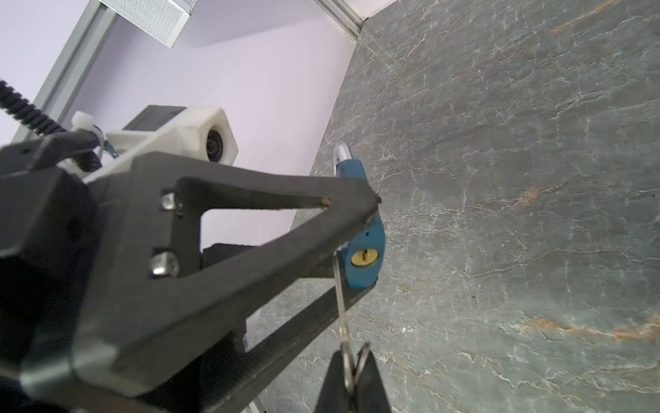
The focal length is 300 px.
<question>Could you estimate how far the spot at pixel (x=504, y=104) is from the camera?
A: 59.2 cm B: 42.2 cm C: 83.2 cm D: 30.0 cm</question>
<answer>D</answer>
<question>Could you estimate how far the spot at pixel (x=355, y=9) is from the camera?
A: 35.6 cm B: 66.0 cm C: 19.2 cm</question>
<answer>B</answer>
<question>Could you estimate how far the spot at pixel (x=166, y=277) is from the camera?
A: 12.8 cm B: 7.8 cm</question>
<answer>B</answer>
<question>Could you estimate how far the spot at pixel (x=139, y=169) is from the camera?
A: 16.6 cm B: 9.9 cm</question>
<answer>B</answer>
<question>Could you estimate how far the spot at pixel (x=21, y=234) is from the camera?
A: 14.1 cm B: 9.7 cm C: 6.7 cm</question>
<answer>C</answer>
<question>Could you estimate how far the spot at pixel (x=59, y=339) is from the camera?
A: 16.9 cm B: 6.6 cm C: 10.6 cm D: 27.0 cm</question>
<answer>B</answer>
